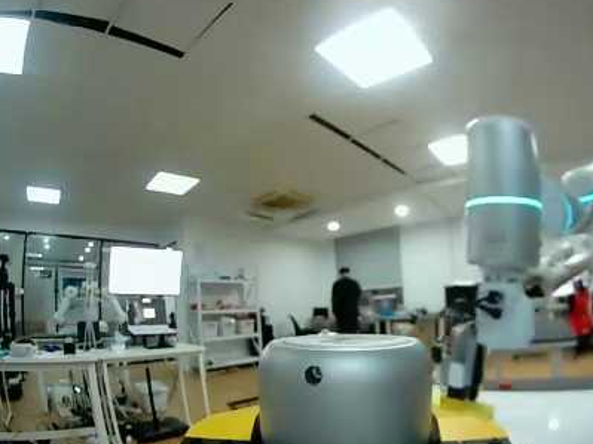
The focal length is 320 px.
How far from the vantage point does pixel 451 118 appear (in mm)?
2621

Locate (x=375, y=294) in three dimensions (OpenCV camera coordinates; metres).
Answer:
(1.510, 1.398, 5.820)

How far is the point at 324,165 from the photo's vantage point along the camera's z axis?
373.3 centimetres

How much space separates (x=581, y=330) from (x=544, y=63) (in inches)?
135.82

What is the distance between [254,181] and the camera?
13.559 ft

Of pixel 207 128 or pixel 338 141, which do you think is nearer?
pixel 207 128

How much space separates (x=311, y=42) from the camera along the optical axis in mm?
1891

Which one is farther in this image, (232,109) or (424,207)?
(424,207)

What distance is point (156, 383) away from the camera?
2.698 m

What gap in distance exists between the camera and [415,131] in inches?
114.96

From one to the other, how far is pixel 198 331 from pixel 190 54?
4061mm

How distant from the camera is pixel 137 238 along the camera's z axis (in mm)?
5465

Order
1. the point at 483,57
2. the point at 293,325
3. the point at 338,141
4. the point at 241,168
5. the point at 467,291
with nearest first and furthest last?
the point at 483,57, the point at 338,141, the point at 241,168, the point at 467,291, the point at 293,325

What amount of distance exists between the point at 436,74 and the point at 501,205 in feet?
7.484

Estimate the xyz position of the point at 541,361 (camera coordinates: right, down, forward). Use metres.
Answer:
(3.005, 1.646, 2.733)

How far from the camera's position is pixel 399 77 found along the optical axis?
2.187 metres

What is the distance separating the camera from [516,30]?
144.4cm

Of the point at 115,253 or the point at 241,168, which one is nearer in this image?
the point at 115,253

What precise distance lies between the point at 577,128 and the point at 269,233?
530.4cm

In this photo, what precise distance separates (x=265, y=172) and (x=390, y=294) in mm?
3391

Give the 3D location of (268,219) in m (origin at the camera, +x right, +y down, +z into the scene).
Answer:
(-0.511, -0.060, 5.698)

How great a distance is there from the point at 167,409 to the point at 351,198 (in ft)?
12.373

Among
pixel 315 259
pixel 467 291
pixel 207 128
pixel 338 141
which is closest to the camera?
pixel 207 128
